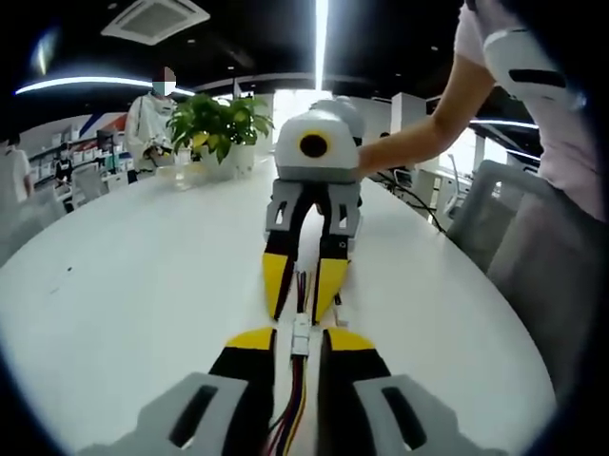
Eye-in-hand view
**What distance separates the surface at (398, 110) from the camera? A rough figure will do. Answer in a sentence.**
It's about 4.0 m away.

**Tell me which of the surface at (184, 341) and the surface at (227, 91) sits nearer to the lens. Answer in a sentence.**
The surface at (184, 341) is closer.

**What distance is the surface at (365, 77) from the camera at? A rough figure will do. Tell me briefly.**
Estimated at 3.6 m.

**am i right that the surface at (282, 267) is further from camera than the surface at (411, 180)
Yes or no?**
no

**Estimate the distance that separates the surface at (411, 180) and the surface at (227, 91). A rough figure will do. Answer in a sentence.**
That's roughly 5.5 m.

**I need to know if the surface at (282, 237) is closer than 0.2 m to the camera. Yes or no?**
yes

